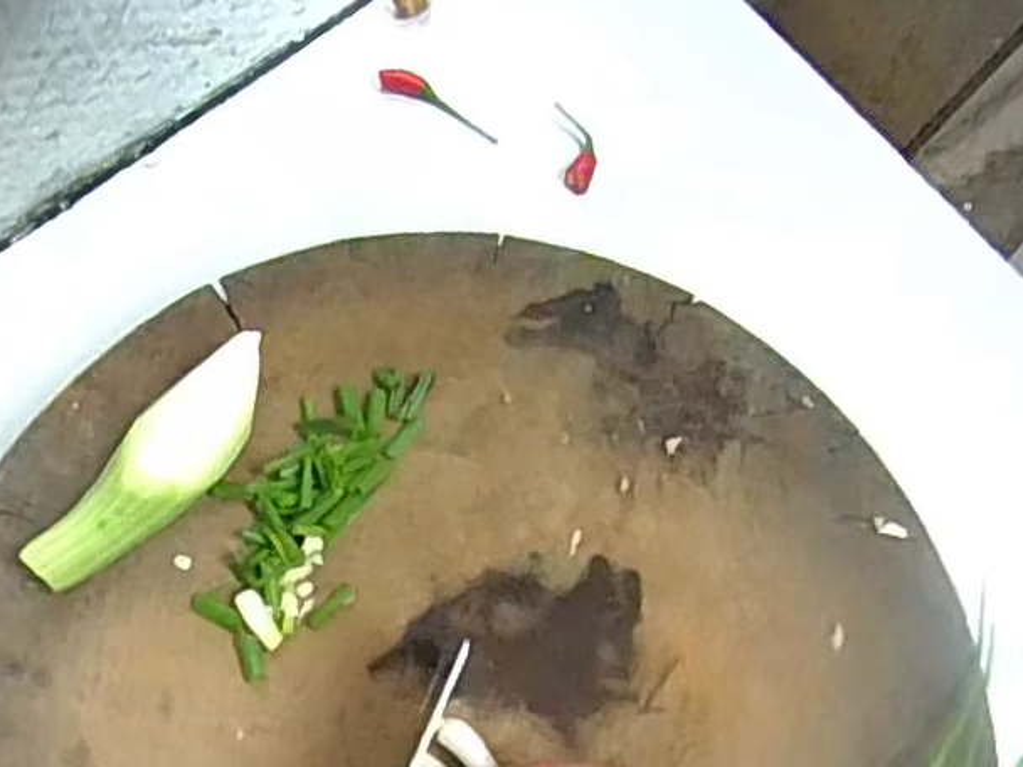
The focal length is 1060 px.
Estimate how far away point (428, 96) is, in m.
0.521
